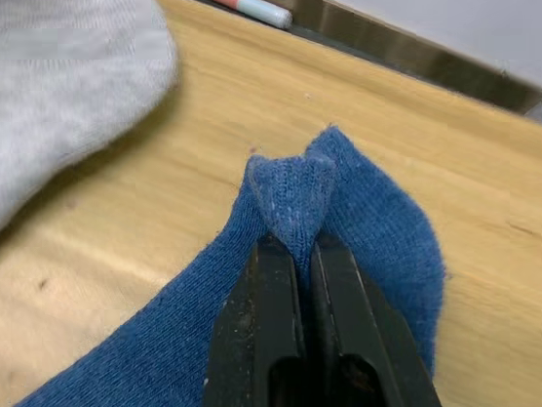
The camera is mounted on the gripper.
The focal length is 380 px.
the surface at (330, 340) distance to camera (millimeters) ... 65
depth excess of the surface at (266, 125) over the surface at (452, 385) (millimeters) ... 40
further back: the surface at (299, 319) or the surface at (91, 208) ... surface at (91, 208)
